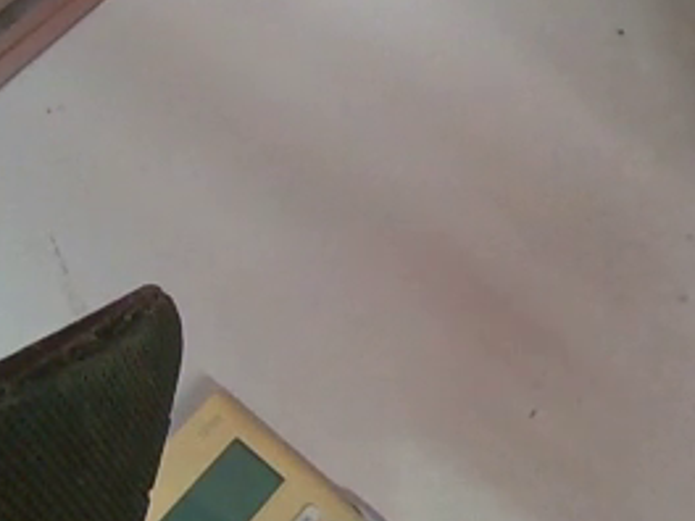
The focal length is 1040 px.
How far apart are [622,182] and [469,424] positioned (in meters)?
0.139

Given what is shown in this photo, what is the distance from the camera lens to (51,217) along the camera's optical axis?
404 millimetres

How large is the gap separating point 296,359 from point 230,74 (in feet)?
0.409

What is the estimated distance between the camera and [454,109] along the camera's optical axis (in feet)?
1.509

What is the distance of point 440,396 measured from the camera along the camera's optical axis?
1.347 feet

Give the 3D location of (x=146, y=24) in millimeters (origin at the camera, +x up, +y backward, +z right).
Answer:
(98, -441, -82)

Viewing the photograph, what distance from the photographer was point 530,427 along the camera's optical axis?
41.4 centimetres

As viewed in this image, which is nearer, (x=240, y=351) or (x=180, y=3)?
(x=240, y=351)

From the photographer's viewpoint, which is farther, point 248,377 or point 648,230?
point 648,230

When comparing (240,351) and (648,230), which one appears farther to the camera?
(648,230)

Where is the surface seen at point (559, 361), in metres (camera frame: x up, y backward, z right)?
(-0.042, -0.427, 0.088)

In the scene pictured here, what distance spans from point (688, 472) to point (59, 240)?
0.870 feet

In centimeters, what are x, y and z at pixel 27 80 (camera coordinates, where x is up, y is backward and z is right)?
(7.1, -42.1, -12.3)

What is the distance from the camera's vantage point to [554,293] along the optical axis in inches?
17.23

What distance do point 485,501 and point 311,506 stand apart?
0.071 metres

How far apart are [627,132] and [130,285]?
0.235 meters

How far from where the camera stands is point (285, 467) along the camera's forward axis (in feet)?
1.230

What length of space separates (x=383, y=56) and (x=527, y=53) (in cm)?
7.2

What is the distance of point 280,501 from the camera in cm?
36.9

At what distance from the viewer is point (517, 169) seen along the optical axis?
0.455 m

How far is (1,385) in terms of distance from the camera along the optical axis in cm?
11.1
